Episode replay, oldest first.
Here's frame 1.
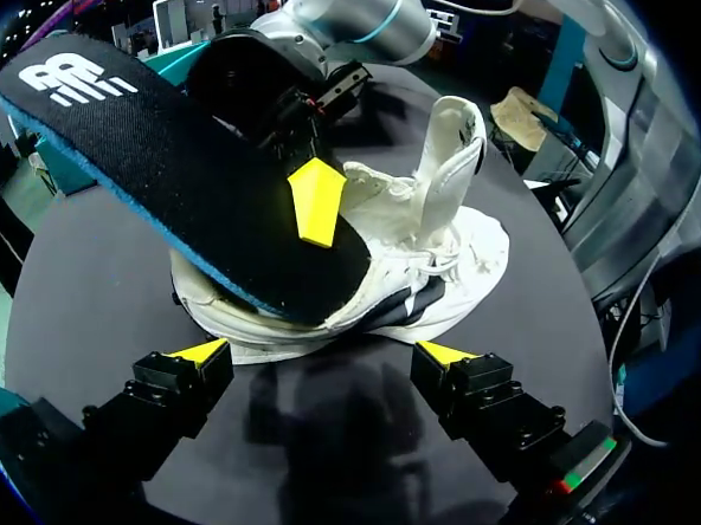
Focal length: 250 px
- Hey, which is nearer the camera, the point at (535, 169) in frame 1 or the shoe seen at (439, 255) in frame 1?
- The shoe seen at (439, 255) in frame 1
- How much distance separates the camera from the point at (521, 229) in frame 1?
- 30.2 centimeters
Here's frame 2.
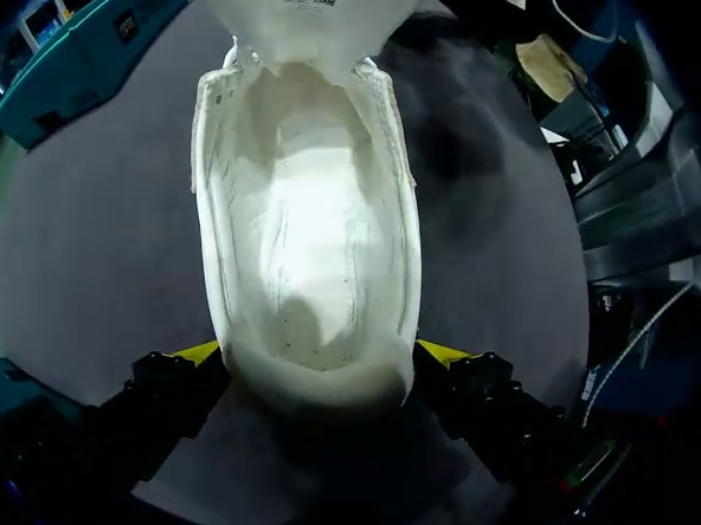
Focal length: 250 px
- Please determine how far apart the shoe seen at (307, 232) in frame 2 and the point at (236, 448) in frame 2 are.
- 17.1 centimeters
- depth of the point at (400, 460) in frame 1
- 14.9 centimeters
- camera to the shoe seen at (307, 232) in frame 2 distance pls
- 15.4 centimeters
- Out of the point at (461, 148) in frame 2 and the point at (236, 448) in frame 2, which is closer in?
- The point at (236, 448) in frame 2
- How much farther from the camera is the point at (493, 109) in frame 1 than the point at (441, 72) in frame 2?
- 131.2 centimeters
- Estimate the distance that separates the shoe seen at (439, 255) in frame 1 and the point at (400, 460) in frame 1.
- 16.4 centimeters
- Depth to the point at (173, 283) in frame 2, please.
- 14.9 centimeters
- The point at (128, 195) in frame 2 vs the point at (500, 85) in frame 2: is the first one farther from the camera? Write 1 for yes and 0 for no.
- 0
